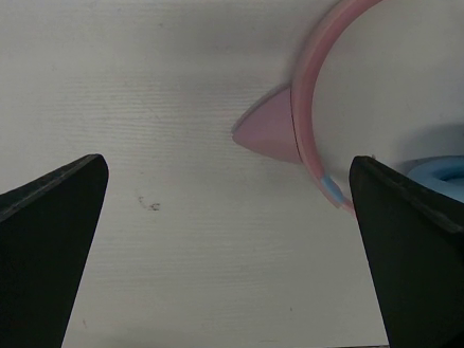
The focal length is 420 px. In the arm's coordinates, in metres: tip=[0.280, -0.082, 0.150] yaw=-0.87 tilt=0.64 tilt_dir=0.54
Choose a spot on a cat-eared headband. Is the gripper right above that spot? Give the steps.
Cat-eared headband: pixel (303, 98)
Going straight down, the gripper lands at: (212, 90)
Offset right in the picture ≈ 0.058 m
Offset up in the picture ≈ -0.004 m
Picture right, in the arm's axes = (cos(yaw), sin(yaw)) = (cos(-0.87), sin(-0.87)) = (0.645, -0.764)
Picture up, in the arm's axes = (-sin(yaw), cos(yaw)) = (0.764, 0.645)
Move = offset right × picture right + offset up × picture up = 0.058 × (0.645, -0.764) + (-0.004) × (0.764, 0.645) = (0.034, -0.047) m
New position = tip + move = (0.280, -0.082) + (0.034, -0.047) = (0.314, -0.129) m
Length of the move = √(0.034² + (-0.047)²) = 0.058 m
Lined up (within 0.02 m)? 0.058 ≥ 0.02, so no
